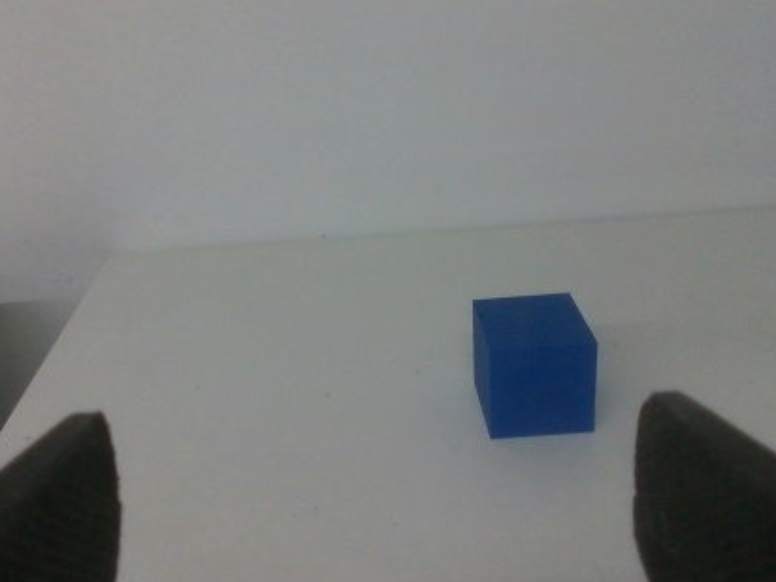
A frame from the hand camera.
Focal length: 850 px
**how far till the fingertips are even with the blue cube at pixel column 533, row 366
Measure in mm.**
Something like 258 mm.

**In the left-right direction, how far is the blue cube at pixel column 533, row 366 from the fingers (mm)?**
That's 81 mm to the right.

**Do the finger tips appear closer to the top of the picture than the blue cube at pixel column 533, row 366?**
No.

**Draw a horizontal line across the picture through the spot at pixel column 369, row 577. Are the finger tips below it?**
No.

